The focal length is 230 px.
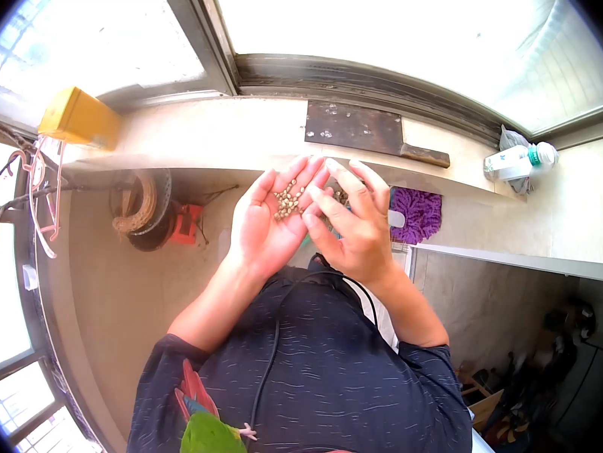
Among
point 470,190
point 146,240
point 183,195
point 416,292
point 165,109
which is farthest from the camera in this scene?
point 183,195

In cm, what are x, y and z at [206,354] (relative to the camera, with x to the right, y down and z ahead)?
(-14.2, 19.2, 28.7)

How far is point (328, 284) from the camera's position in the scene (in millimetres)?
475

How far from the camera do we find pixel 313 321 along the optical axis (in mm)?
336

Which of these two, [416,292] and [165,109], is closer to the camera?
[416,292]

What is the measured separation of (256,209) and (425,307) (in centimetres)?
28.9

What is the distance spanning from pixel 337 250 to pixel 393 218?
2.341 feet

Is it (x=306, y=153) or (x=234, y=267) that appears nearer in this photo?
(x=234, y=267)

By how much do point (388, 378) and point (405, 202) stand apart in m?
0.765

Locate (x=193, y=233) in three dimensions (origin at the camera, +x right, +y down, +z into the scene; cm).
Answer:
(-71.9, 4.6, 141.5)

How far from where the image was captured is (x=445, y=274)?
158.5 centimetres

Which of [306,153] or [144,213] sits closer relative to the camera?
[306,153]

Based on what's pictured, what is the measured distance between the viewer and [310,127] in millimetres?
399

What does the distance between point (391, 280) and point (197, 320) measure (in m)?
0.276

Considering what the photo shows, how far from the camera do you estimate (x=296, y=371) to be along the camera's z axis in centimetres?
23.7

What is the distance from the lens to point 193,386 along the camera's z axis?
0.669ft

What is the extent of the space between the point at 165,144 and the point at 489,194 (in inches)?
38.21

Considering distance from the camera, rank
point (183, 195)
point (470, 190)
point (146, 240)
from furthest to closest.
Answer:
point (183, 195) → point (146, 240) → point (470, 190)

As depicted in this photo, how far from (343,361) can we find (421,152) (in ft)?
1.277

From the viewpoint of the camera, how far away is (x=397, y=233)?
926 mm

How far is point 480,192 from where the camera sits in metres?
0.616

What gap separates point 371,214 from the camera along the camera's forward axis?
0.248 m

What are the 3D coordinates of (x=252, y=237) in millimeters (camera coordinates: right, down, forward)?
(-57, 13, 262)
